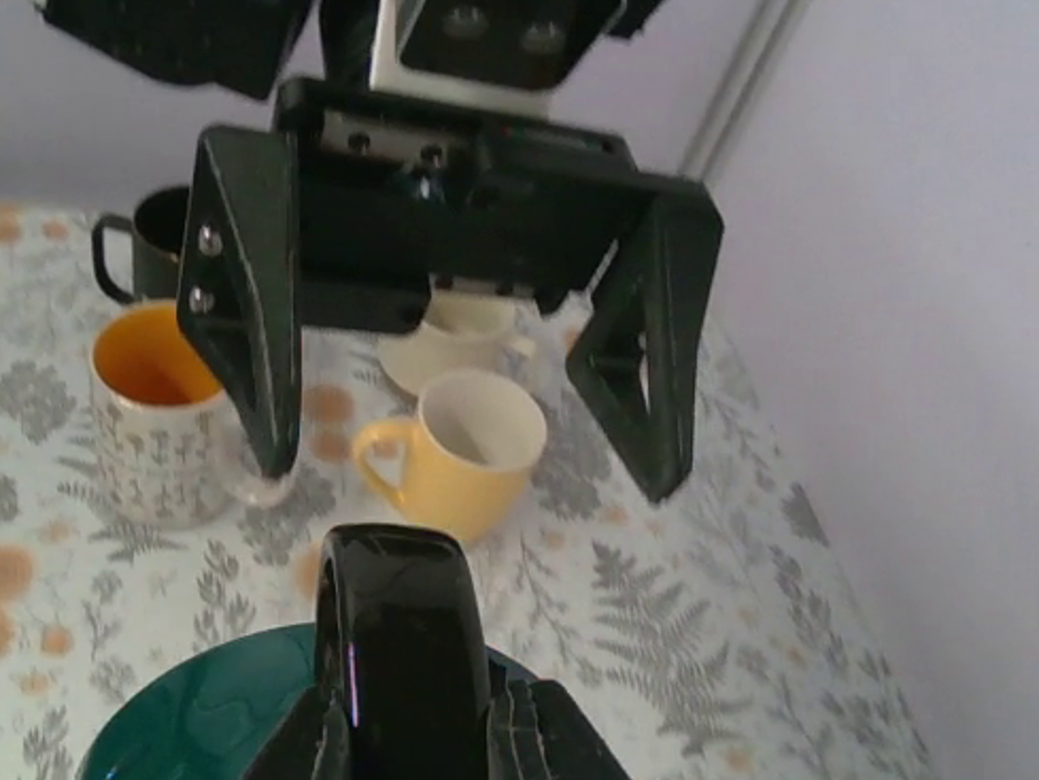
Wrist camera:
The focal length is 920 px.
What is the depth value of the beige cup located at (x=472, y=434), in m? 0.604 meters
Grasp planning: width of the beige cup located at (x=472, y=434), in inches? 4.5 inches
